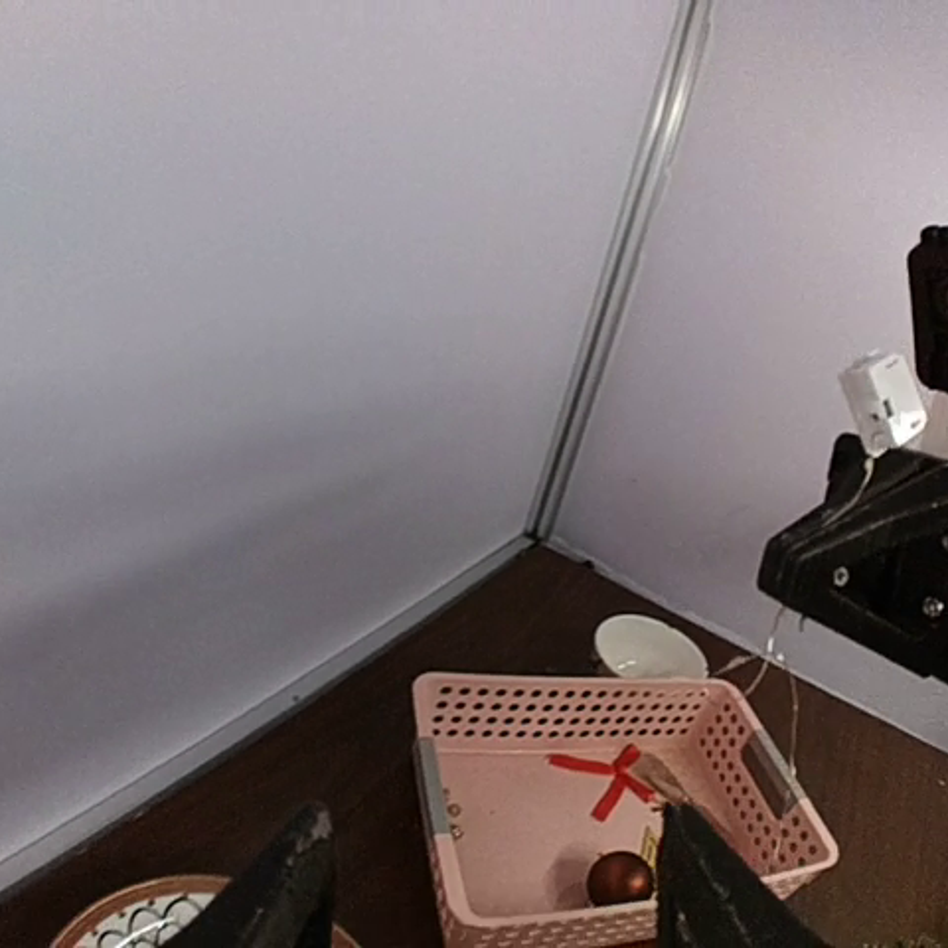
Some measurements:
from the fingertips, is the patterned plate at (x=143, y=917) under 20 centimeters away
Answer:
No.
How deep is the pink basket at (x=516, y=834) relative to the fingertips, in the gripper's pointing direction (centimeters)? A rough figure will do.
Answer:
25
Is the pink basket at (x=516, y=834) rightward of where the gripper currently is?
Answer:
Yes.
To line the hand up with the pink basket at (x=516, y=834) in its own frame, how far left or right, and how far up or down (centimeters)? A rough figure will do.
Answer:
1 to the right and 34 down
